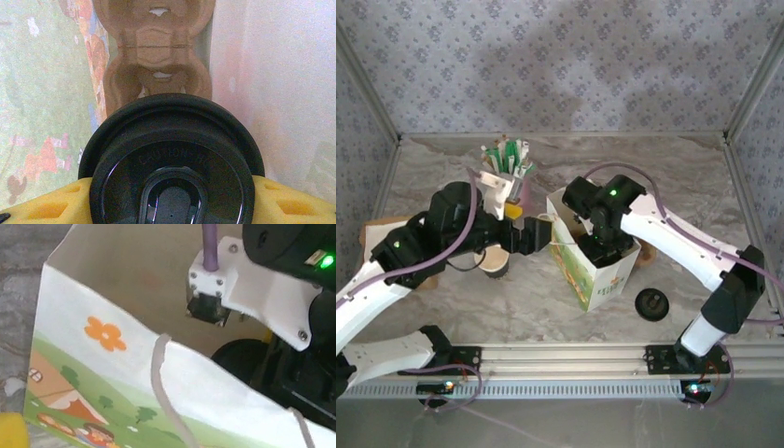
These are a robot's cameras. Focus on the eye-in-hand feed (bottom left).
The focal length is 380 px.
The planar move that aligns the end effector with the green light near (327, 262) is 3.7cm right and 2.7cm up.
